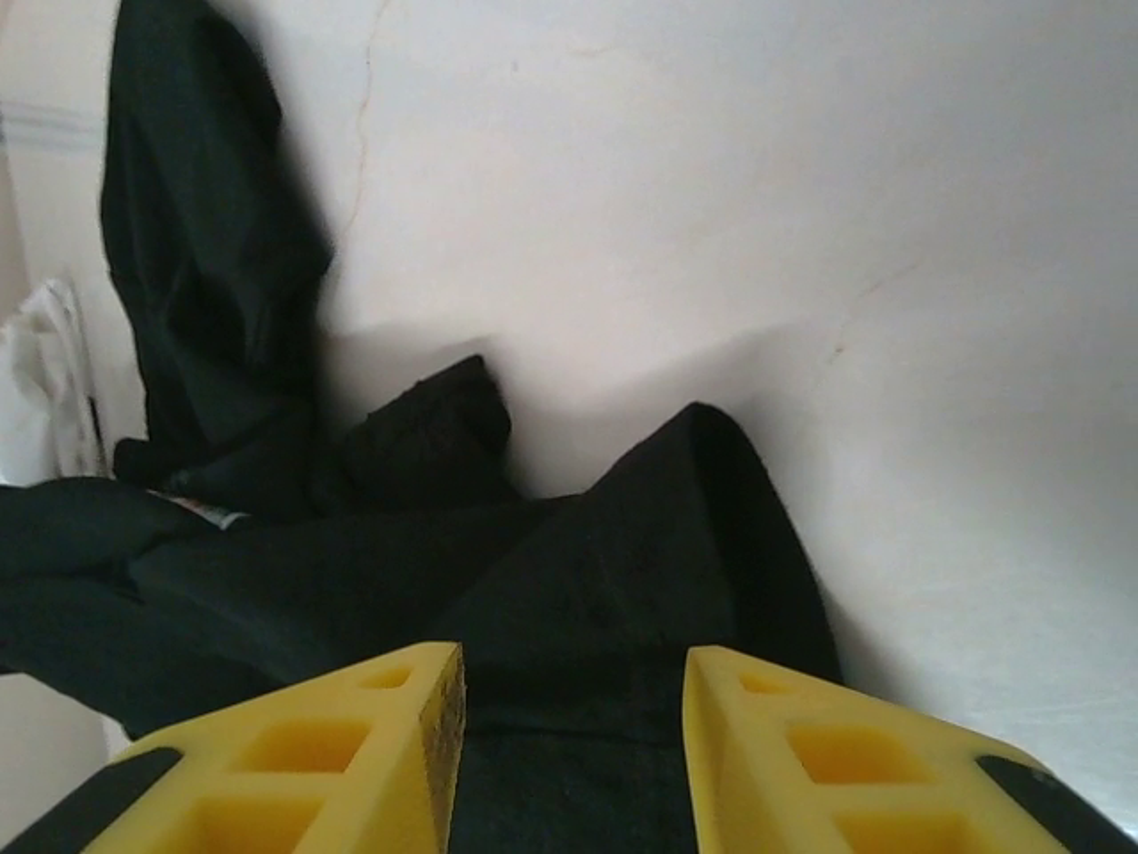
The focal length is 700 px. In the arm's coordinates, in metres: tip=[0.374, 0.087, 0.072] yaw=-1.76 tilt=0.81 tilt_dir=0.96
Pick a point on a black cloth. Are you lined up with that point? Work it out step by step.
Black cloth: pixel (388, 538)
Where the gripper would land if it went straight down: (760, 580)
Gap right in the image ≈ -0.096 m
Gap up in the image ≈ -0.010 m (as if seen from straight overhead; perspective puts the point's pixel above the landing spot)
Image right, in the arm's axes = (cos(yaw), sin(yaw)) = (cos(-1.76), sin(-1.76)) = (-0.188, -0.982)
Image up, in the arm's axes = (-sin(yaw), cos(yaw)) = (0.982, -0.188)
Move = gap right × image right + gap up × image up = -0.096 × (-0.188, -0.982) + (-0.010) × (0.982, -0.188) = (0.008, 0.096) m
New position = tip + move = (0.374, 0.087) + (0.008, 0.096) = (0.382, 0.183) m
Length of the move = √(0.008² + 0.096²) = 0.096 m
Lined up (within 0.02 m)? 0.096 ≥ 0.02, so no
